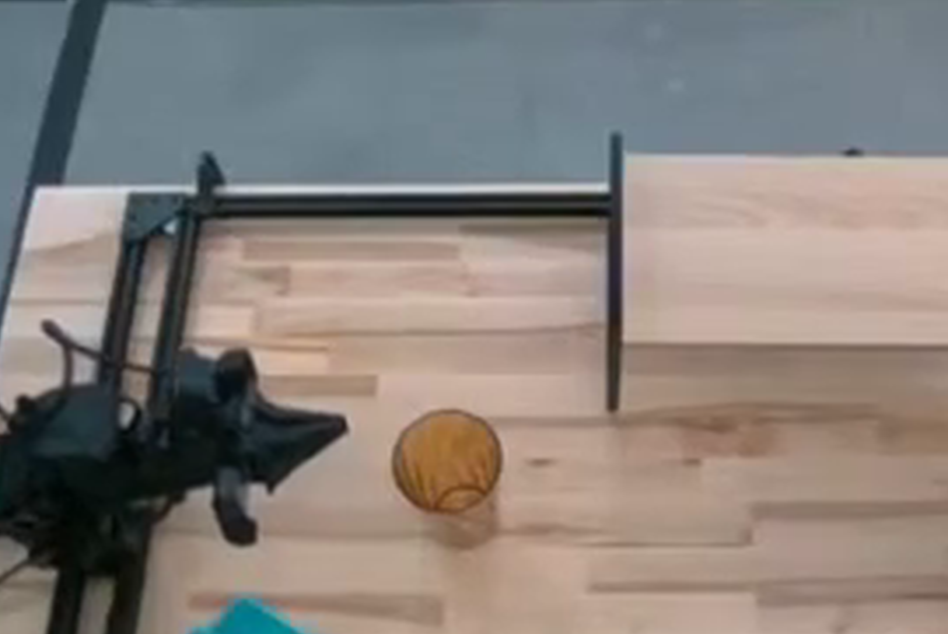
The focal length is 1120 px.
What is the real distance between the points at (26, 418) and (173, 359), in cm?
11.8
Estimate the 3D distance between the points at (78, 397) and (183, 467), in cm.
10.1
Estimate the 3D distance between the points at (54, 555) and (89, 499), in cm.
10.1
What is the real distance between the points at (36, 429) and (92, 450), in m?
0.042
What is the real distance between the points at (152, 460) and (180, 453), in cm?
2.4
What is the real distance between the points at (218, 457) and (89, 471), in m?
0.095
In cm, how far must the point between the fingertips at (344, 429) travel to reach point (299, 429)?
3.7
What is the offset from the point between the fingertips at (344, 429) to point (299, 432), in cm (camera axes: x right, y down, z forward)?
-3.2, 0.2, -1.9
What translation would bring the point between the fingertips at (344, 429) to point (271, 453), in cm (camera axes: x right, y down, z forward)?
-5.5, 1.8, -2.0
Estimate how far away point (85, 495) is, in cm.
85.4
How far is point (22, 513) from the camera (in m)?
0.840
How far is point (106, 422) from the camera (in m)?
0.788
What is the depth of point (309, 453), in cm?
89.8
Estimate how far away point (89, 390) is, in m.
0.798
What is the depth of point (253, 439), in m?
0.869
